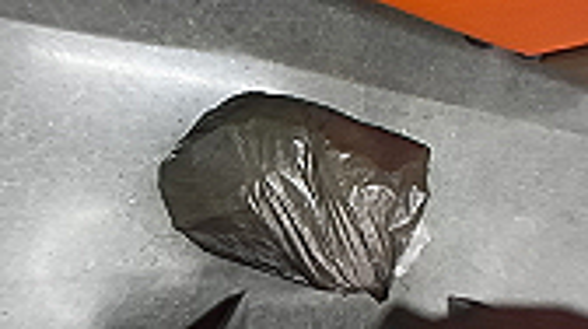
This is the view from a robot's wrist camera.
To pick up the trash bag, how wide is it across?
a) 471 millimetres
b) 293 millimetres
b) 293 millimetres
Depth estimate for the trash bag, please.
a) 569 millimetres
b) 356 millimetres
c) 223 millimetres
b) 356 millimetres
